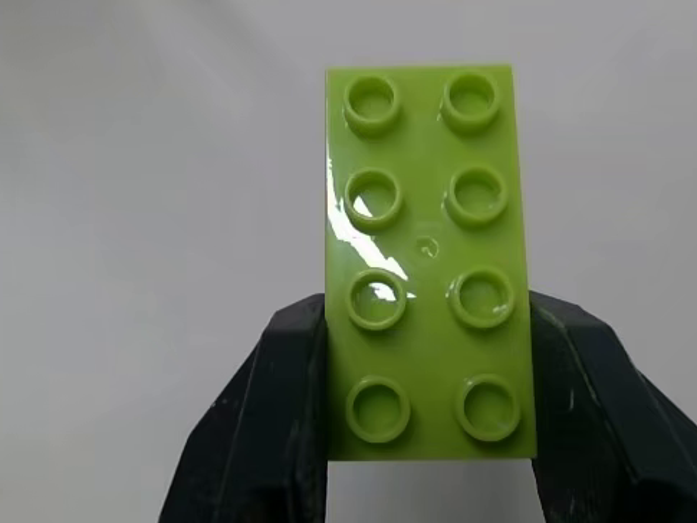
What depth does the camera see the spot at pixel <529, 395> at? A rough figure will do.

Maybe 8cm.

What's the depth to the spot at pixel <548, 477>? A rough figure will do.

The camera is 7cm from the spot at pixel <548, 477>.

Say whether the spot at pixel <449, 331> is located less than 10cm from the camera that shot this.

Yes

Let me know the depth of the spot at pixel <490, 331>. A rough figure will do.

Looks like 8cm.

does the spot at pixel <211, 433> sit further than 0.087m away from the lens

No

